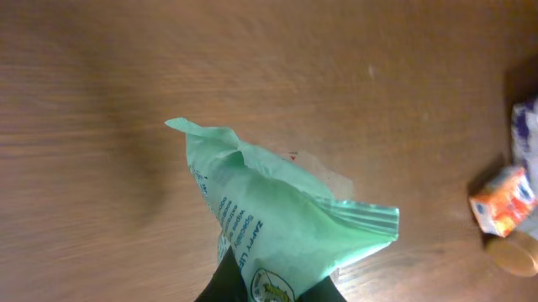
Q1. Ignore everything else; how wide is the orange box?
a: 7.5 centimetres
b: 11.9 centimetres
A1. a

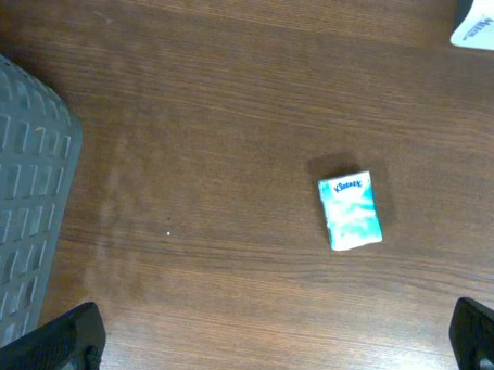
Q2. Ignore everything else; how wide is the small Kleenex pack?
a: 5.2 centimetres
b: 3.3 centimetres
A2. a

